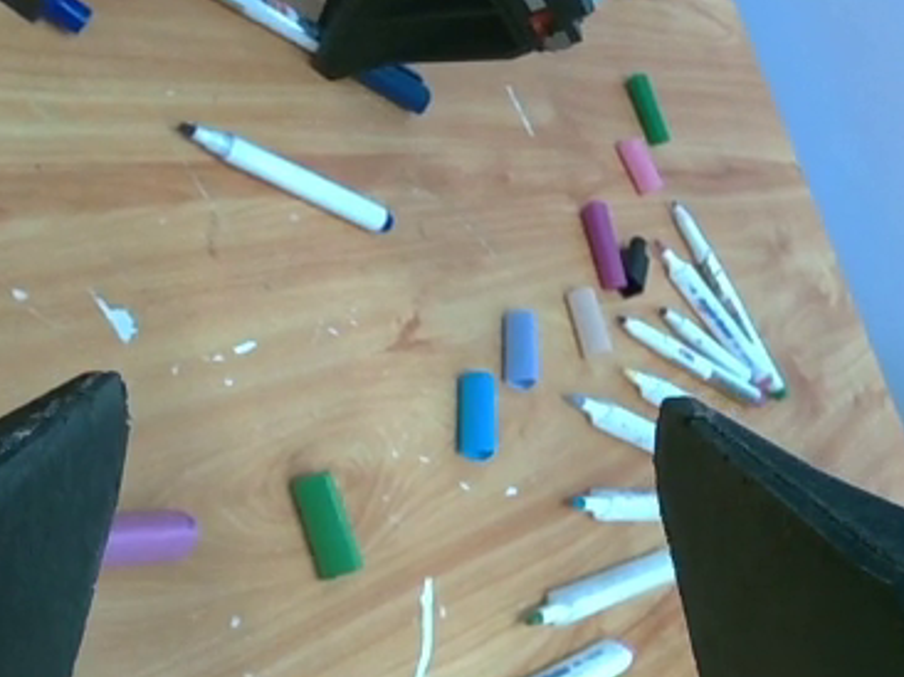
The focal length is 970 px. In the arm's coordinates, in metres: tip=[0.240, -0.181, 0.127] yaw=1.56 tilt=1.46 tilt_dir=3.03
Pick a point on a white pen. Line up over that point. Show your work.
White pen: at (223, 144)
Spot straight below the gripper: (35, 552)
Error right in the picture ≈ 0.028 m
Error up in the picture ≈ 0.132 m
Picture right, in the arm's axes = (cos(yaw), sin(yaw)) = (cos(1.56), sin(1.56)) = (0.011, 1.000)
Picture up, in the arm's axes = (-sin(yaw), cos(yaw)) = (-1.000, 0.011)
Move = error right × picture right + error up × picture up = 0.028 × (0.011, 1.000) + 0.132 × (-1.000, 0.011) = (-0.132, 0.029) m
New position = tip + move = (0.240, -0.181) + (-0.132, 0.029) = (0.108, -0.152) m
Distance to move = √((-0.132)² + 0.029²) = 0.135 m
Lined up to begin with (within 0.02 m)? 0.135 ≥ 0.02, so no
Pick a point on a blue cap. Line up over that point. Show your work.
Blue cap: at (477, 384)
Spot straight below the gripper: (35, 552)
Error right in the picture ≈ 0.147 m
Error up in the picture ≈ 0.092 m
Picture right, in the arm's axes = (cos(yaw), sin(yaw)) = (cos(1.56), sin(1.56)) = (0.011, 1.000)
Picture up, in the arm's axes = (-sin(yaw), cos(yaw)) = (-1.000, 0.011)
Move = error right × picture right + error up × picture up = 0.147 × (0.011, 1.000) + 0.092 × (-1.000, 0.011) = (-0.090, 0.148) m
New position = tip + move = (0.240, -0.181) + (-0.090, 0.148) = (0.150, -0.033) m
Distance to move = √((-0.090)² + 0.148²) = 0.173 m
Lined up to begin with (within 0.02 m)? 0.173 ≥ 0.02, so no
